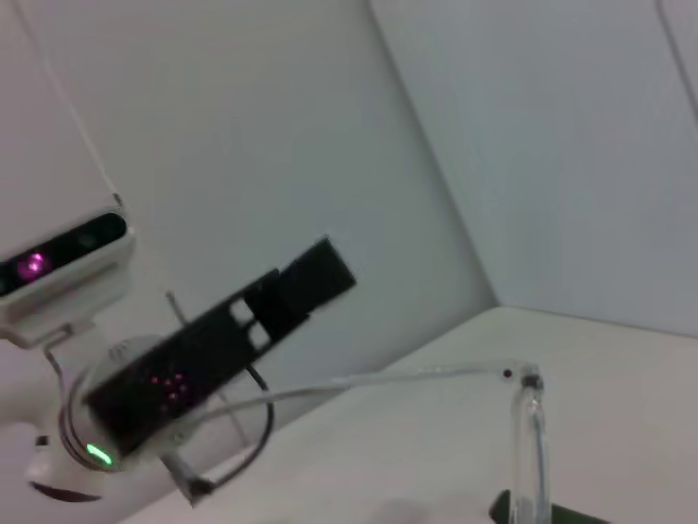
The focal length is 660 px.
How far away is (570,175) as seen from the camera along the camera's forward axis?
638 millimetres

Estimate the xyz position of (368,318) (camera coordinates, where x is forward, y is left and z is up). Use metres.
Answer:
(0.829, -0.015, -0.069)

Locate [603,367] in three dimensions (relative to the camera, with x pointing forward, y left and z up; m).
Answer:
(0.619, -0.230, -0.096)

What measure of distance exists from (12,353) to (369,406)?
379 millimetres

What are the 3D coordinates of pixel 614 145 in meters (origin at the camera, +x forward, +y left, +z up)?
(0.574, -0.222, 0.102)

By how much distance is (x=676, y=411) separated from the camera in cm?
51.0

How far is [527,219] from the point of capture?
2.399ft

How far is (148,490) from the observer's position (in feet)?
2.461

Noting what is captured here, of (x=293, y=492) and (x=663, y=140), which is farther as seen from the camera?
(x=293, y=492)

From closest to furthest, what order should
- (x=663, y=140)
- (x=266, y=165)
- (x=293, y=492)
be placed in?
(x=663, y=140), (x=293, y=492), (x=266, y=165)

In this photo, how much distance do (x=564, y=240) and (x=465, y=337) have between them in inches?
7.56

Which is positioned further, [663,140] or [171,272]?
[171,272]

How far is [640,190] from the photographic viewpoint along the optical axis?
574mm

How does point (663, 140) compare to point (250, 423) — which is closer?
point (663, 140)

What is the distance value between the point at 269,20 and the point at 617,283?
0.471 meters

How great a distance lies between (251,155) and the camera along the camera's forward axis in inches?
29.81

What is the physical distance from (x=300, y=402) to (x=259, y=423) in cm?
5.5

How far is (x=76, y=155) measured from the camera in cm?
69.2

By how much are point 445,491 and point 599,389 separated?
0.556 ft

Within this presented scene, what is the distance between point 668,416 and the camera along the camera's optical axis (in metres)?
0.506

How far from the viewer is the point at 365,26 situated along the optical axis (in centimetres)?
79.2

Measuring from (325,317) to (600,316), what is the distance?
31.4cm

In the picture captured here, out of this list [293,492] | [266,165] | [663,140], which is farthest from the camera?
[266,165]
